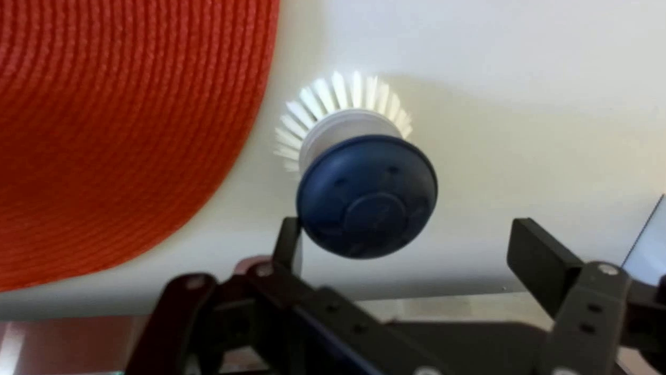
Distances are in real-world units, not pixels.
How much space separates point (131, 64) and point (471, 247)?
23.0 centimetres

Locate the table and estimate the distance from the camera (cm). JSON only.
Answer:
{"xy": [498, 91], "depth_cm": 21.2}

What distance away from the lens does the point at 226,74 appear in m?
0.187

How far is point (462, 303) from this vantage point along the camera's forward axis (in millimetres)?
251

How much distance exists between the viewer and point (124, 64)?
18.1 centimetres

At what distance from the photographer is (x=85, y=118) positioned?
191 millimetres

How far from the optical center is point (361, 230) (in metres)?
0.149

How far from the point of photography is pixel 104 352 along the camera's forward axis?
0.206 m

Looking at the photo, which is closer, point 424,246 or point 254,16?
point 254,16

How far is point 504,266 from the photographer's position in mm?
281

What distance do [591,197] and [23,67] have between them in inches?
12.92

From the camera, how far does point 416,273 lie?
27.4 cm

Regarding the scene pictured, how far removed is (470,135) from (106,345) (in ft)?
0.760

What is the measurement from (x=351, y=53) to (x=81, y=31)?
0.398ft

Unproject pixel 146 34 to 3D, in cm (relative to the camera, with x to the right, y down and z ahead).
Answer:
(-8.4, -6.9, 17.5)

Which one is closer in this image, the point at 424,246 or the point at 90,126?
the point at 90,126

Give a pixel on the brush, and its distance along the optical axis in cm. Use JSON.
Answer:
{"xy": [354, 164], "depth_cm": 14.0}

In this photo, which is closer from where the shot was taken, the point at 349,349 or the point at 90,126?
the point at 349,349

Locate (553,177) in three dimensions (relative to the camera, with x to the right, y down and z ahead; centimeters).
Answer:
(14.0, -0.7, 24.6)
